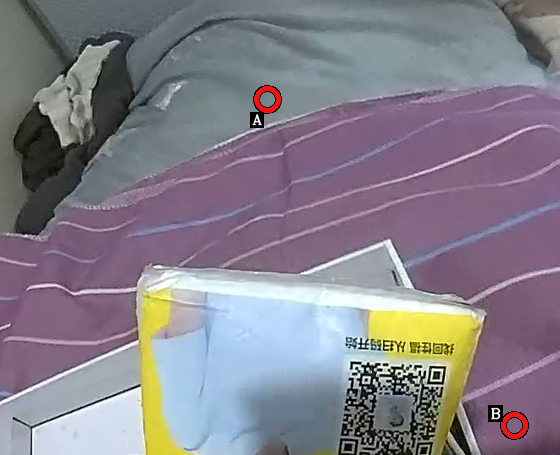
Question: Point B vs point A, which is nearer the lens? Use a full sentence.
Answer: Of point B and point A, the one in front from the camera's view is point B.

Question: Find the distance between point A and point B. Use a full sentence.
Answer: The real-world distance between point A and point B is approximately 43.0 cm.

